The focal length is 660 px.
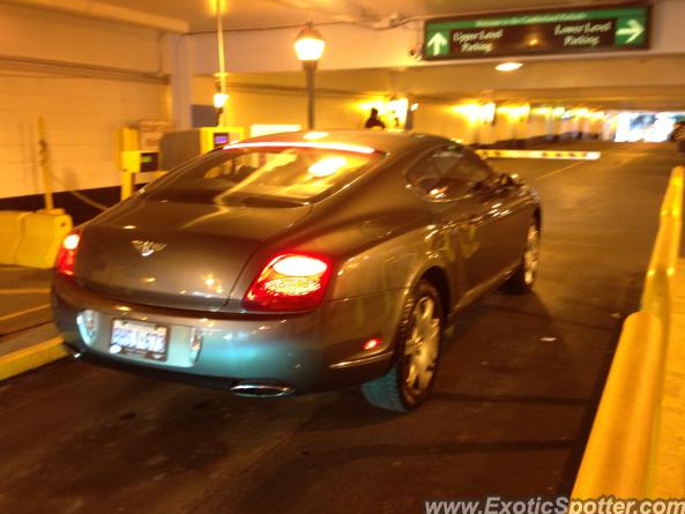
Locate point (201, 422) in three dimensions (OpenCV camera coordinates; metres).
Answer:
(-0.77, 0.90, 3.57)

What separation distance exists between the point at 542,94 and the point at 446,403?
2367 cm

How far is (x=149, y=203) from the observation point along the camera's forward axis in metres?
3.72

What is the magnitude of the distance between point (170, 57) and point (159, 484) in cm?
1065

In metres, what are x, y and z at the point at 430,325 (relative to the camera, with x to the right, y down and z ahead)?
(0.51, 0.40, 3.83)

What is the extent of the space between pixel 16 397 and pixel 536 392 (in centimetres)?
313

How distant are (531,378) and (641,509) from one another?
192 cm

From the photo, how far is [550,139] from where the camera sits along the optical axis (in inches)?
1707

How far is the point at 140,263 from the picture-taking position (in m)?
3.18

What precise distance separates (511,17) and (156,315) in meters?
8.56

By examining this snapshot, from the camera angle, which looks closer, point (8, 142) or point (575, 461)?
point (575, 461)

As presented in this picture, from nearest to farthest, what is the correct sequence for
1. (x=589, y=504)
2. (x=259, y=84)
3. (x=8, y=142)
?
(x=589, y=504)
(x=8, y=142)
(x=259, y=84)

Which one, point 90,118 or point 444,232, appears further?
point 90,118

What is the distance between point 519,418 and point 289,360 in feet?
4.72

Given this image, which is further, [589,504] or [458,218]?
[458,218]

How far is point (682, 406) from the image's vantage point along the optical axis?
12.0 feet

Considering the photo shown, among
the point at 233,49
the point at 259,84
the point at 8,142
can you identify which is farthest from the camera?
the point at 259,84

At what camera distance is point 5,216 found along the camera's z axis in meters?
7.64

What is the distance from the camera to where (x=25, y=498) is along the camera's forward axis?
2850mm

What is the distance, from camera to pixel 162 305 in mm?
3109

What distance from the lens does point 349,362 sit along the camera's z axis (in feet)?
10.5

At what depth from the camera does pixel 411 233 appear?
11.8 ft

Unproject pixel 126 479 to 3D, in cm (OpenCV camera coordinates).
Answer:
(-99, 102, 299)
